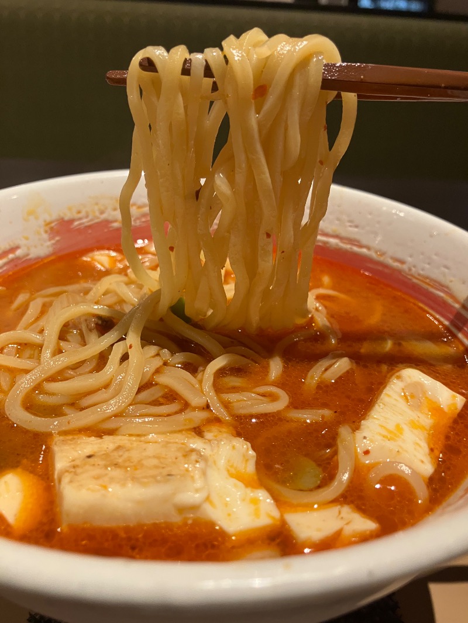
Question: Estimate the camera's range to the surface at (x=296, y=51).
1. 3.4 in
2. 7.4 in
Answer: 2

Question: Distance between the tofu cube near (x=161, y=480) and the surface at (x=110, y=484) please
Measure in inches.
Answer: 0.5 in.

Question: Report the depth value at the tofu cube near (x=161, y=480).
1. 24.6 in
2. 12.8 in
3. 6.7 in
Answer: 3

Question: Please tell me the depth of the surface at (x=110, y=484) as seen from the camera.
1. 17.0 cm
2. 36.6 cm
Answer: 1

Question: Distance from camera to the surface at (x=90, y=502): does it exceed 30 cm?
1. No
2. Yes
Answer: 1

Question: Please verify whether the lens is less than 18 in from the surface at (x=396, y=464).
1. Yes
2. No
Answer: 1

